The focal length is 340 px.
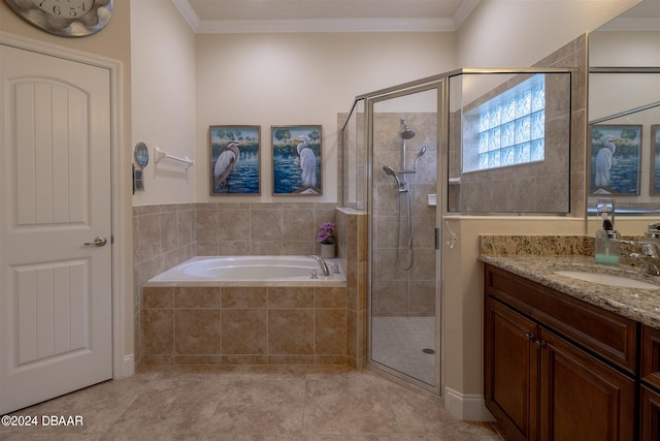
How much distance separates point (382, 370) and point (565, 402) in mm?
1318

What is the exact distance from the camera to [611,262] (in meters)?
1.56

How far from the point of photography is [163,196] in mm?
2895

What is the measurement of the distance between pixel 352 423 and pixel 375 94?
6.86ft

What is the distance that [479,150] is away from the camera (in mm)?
2275

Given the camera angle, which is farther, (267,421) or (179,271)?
(179,271)

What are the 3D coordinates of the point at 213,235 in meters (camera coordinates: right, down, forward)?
(-1.23, 0.16, 3.63)

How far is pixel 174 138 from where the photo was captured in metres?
3.11

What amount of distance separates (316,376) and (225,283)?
0.92 metres

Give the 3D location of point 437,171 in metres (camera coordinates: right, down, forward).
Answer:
(0.66, -0.30, 2.09)

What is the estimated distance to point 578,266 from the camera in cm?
157

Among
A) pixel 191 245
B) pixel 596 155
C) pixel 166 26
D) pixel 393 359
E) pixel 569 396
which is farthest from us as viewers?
pixel 191 245

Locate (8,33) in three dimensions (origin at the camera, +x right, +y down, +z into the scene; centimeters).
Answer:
(-176, -102, 188)

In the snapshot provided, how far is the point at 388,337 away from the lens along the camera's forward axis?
2514 millimetres

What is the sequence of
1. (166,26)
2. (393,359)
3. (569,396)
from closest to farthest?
(569,396)
(393,359)
(166,26)

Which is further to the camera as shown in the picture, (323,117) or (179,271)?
(323,117)

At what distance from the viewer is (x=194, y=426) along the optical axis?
5.99 ft

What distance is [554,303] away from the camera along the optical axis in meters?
1.31

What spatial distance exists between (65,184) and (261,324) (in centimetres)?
154

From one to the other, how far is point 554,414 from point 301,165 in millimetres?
2905

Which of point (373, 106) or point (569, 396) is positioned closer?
point (569, 396)

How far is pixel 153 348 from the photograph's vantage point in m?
2.49

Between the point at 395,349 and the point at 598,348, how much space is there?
4.99ft
